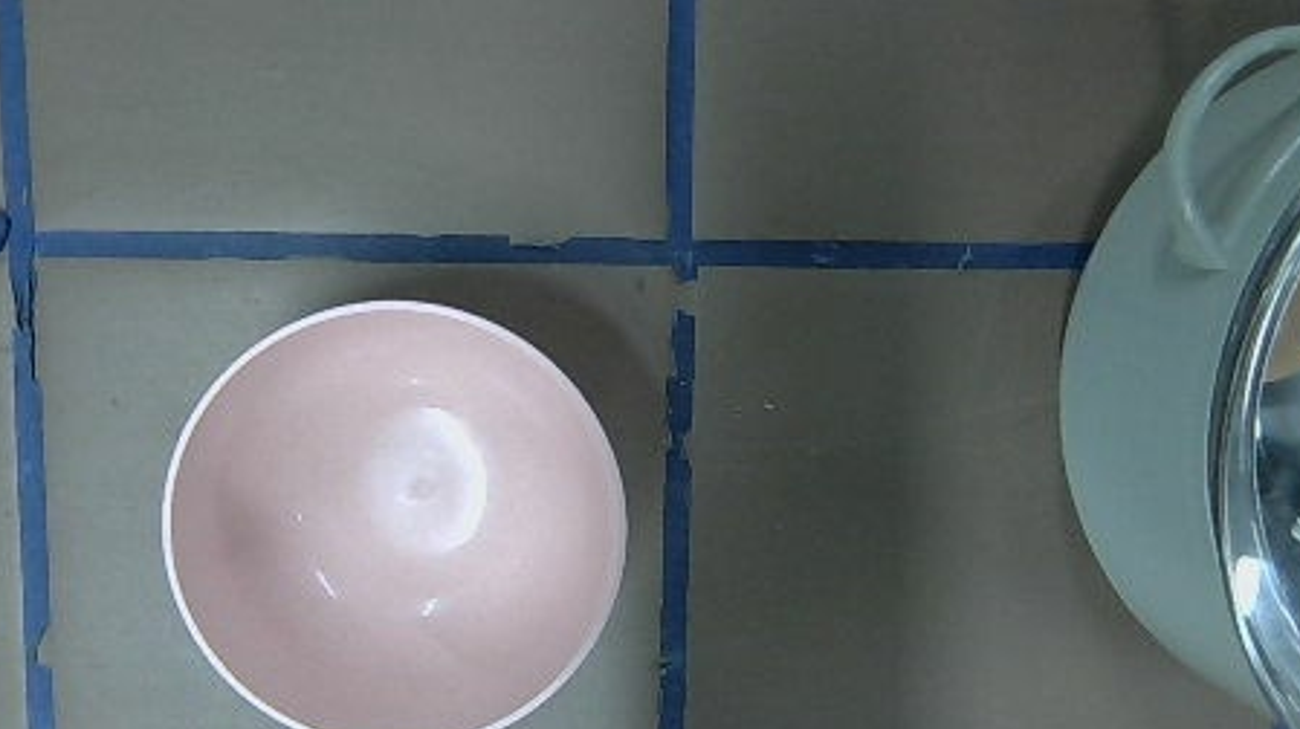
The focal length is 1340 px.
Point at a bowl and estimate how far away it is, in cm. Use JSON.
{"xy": [401, 507], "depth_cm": 49.1}
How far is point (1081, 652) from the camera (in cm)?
51.4
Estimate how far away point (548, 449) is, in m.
0.47
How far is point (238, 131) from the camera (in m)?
0.48
